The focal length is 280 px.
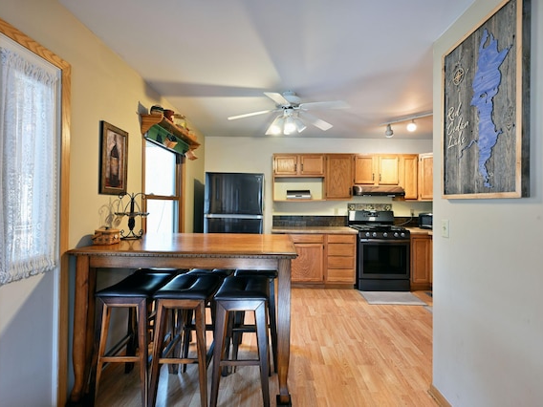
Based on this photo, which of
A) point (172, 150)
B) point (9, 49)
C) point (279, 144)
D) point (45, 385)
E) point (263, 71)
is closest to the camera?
point (9, 49)

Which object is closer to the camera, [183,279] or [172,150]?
[183,279]

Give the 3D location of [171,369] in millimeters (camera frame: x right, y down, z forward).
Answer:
(-742, 1237, 2086)

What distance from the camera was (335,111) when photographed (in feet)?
10.9

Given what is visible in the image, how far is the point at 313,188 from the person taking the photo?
15.5 ft

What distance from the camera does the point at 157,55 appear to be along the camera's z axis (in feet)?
7.04

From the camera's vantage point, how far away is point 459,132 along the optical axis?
5.08 feet

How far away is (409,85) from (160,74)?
2.28 meters

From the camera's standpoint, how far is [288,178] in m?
4.74

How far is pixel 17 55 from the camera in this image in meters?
1.37

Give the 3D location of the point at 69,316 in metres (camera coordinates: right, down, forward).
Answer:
(-1.24, 0.70, 1.74)

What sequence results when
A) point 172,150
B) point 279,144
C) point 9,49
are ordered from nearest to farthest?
point 9,49, point 172,150, point 279,144

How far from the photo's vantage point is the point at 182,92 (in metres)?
2.84

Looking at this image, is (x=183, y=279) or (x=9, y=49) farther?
(x=183, y=279)

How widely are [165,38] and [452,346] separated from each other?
8.91 feet

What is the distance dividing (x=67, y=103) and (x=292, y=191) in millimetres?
3341

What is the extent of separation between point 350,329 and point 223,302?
1754 mm

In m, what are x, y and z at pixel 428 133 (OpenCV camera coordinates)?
(2.46, -1.10, 4.24)

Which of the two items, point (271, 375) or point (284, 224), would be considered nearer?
point (271, 375)

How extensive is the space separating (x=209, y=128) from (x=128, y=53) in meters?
2.13

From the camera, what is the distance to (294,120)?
291 cm

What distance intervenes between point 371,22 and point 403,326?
2.81 meters

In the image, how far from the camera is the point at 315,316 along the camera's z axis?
10.2 feet
